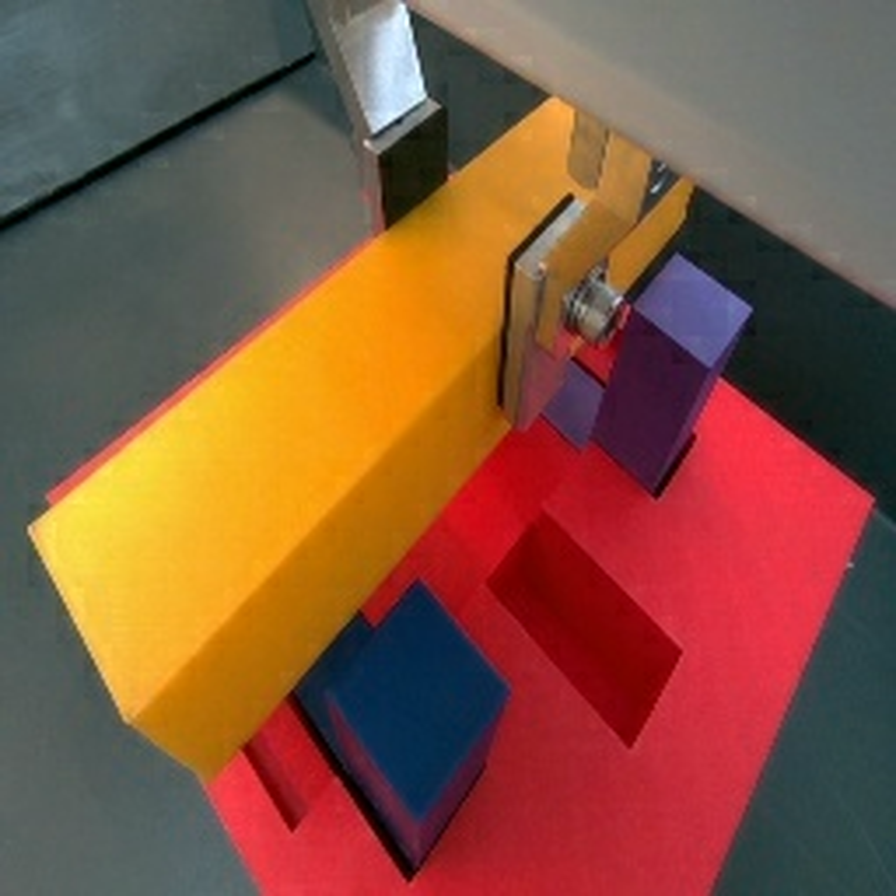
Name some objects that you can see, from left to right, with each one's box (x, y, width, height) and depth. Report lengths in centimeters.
- red board: [210, 385, 662, 511]; 19.9 cm
- blue block: [294, 616, 80, 147]; 18.7 cm
- blue block: [329, 581, 179, 287]; 11.8 cm
- purple block: [546, 364, 60, 84]; 24.4 cm
- purple block: [592, 256, 160, 238]; 17.7 cm

